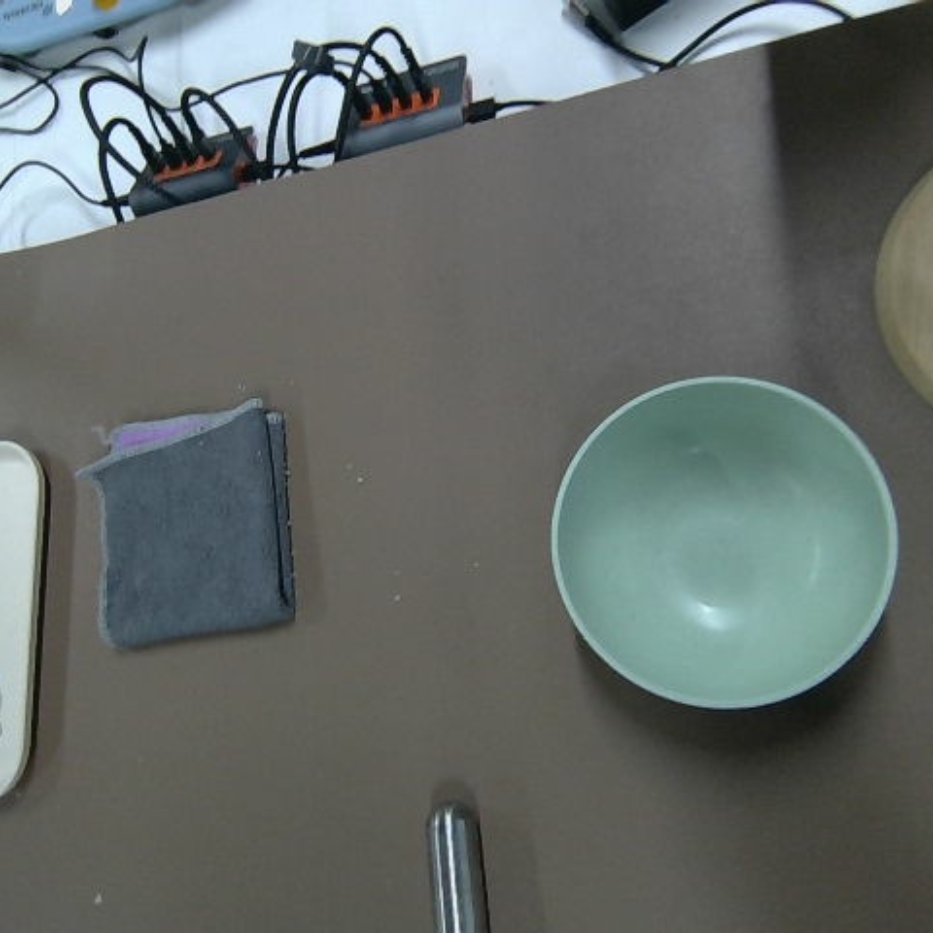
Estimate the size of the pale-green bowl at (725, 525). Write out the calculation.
Actual size ≈ 13.3 cm
Edge pixels: (552, 542), (897, 542)
Size in the image = 897 - 552 = 345 px
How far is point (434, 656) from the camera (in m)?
0.458
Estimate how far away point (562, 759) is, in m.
0.426
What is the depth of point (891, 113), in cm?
42.1
